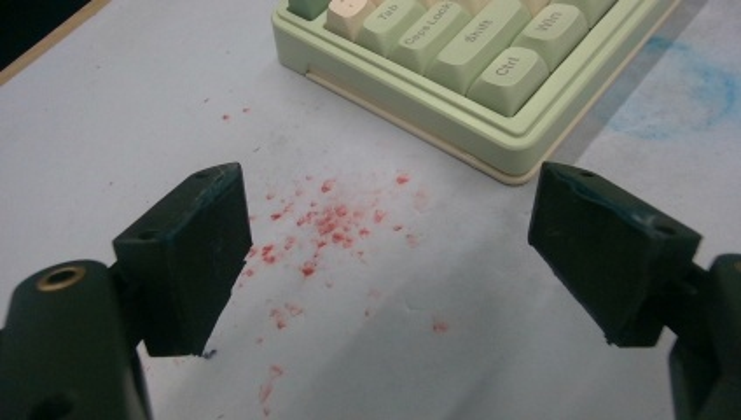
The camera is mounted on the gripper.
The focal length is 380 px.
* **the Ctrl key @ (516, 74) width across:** 2.3 centimeters.
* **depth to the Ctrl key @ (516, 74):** 12.1 centimeters.
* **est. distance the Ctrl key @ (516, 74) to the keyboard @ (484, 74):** 1.0 centimeters.
